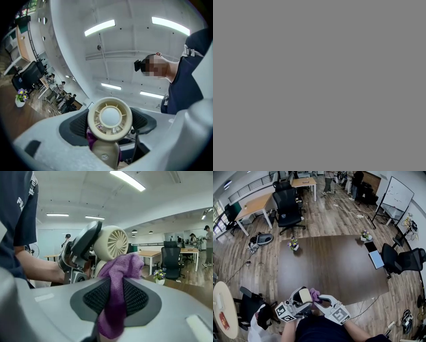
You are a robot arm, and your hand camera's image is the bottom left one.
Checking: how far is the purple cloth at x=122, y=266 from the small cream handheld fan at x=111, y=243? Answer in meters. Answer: Around 0.042 m.
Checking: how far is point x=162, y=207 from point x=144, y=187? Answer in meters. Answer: Around 1.260 m.
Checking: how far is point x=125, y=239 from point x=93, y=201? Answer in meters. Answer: Around 4.423 m.
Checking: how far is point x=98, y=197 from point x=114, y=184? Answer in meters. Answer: Around 1.170 m.
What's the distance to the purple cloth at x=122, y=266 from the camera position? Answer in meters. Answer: Somewhere near 0.106 m.
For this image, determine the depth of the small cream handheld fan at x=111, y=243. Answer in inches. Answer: Looks like 4.5 in.
